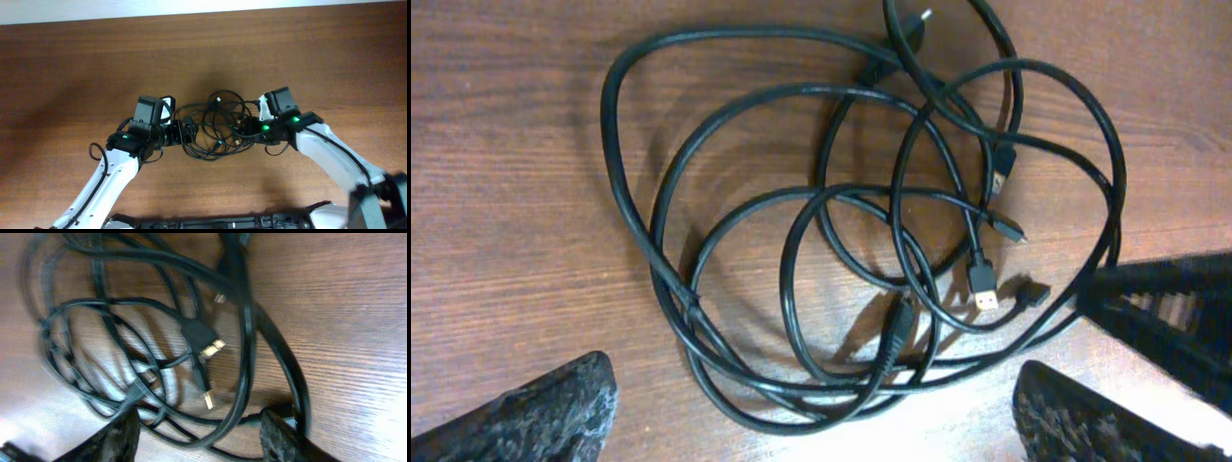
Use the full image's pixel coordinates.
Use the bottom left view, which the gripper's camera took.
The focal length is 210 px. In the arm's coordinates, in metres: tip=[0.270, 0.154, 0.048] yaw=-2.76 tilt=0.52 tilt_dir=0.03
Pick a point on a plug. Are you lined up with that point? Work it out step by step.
Plug: pixel (200, 334)
Going straight down, the gripper lands at: (242, 376)
Offset right in the picture ≈ -0.031 m
Offset up in the picture ≈ 0.028 m
Picture right, in the arm's axes = (cos(yaw), sin(yaw)) = (cos(-2.76), sin(-2.76)) = (-0.928, -0.372)
Picture up, in the arm's axes = (-sin(yaw), cos(yaw)) = (0.372, -0.928)
Move = offset right · picture right + offset up · picture up = -0.031 · (-0.928, -0.372) + 0.028 · (0.372, -0.928) = (0.039, -0.014) m
New position = tip + move = (0.270, 0.154) + (0.039, -0.014) = (0.309, 0.140) m
Length of the move = √(0.039² + (-0.014)²) = 0.041 m
Lined up (within 0.02 m)? 0.041 ≥ 0.02, so no
